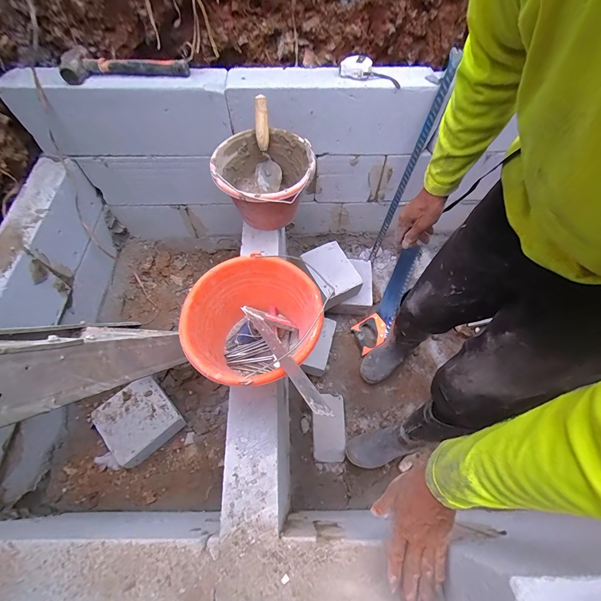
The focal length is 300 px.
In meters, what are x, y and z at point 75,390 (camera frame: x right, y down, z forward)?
(-0.286, 0.114, 0.378)

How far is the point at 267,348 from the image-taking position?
2.053 ft

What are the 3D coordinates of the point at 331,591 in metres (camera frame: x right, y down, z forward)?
(0.048, 0.449, 0.459)

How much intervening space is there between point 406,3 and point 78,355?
106.6cm

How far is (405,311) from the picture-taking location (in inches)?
27.73

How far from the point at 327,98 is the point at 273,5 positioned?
277 mm

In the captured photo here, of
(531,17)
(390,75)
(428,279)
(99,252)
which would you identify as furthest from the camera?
(99,252)

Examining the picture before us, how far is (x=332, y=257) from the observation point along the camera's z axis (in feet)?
3.544

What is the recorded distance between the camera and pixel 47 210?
34.85 inches

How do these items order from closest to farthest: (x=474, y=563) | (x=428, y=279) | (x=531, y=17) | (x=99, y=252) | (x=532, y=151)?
(x=531, y=17) → (x=532, y=151) → (x=474, y=563) → (x=428, y=279) → (x=99, y=252)

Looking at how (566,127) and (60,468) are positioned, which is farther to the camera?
(60,468)

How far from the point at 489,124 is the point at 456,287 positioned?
0.901ft

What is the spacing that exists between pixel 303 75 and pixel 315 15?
0.143 m

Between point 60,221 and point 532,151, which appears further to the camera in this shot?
point 60,221

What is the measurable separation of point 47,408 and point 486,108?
26.04 inches

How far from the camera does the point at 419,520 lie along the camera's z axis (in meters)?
0.414

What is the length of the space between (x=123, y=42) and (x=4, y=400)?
3.393 feet

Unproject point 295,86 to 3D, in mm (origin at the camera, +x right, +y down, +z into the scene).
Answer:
(-14, -586, 814)

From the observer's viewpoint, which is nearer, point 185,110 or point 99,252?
point 185,110

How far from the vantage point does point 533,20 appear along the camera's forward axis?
0.208 m

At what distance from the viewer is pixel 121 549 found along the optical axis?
48.7 cm

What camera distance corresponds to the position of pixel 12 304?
2.514 ft

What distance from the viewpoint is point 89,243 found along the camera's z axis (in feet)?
3.564
